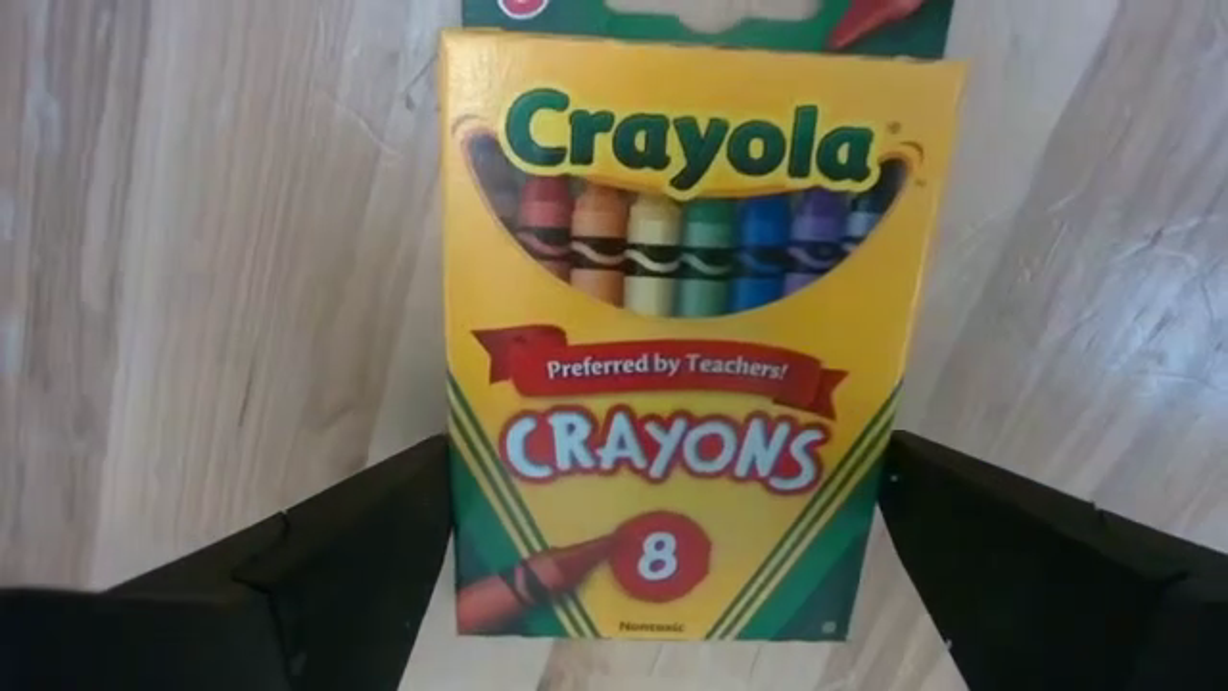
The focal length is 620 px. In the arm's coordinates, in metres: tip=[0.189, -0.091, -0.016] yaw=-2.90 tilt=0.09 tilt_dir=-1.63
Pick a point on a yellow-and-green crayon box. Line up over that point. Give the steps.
Yellow-and-green crayon box: pixel (682, 365)
Going straight down, the gripper lands at: (675, 459)
Gap right in the image ≈ -0.001 m
Gap up in the image ≈ 0.021 m
Image right, in the arm's axes = (cos(yaw), sin(yaw)) = (cos(-2.90), sin(-2.90)) = (-0.971, -0.239)
Image up, in the arm's axes = (-sin(yaw), cos(yaw)) = (0.239, -0.971)
Move = gap right * image right + gap up * image up = -0.001 * (-0.971, -0.239) + 0.021 * (0.239, -0.971) = (0.006, -0.020) m
New position = tip + move = (0.189, -0.091) + (0.006, -0.020) = (0.195, -0.111) m
Length of the move = sqrt(0.006^2 + (-0.020)^2) = 0.021 m
Lined up already (within 0.02 m)? 0.021 >= 0.02, so no
